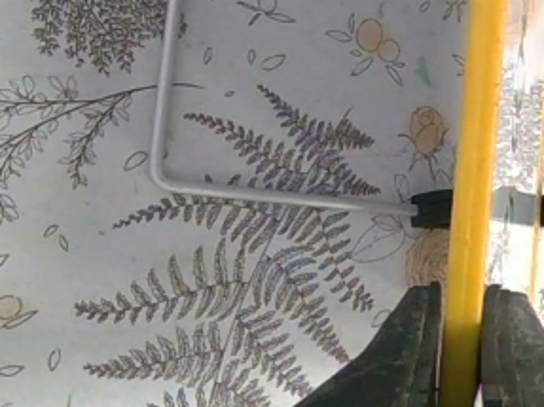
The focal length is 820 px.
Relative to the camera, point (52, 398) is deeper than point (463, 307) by 161 millimetres.
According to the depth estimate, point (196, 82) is 294 millimetres from the camera.
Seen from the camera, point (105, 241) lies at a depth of 285 millimetres.
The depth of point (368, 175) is 318 millimetres.
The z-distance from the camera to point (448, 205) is 319 millimetres.
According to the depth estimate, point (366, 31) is 317 millimetres from the camera.
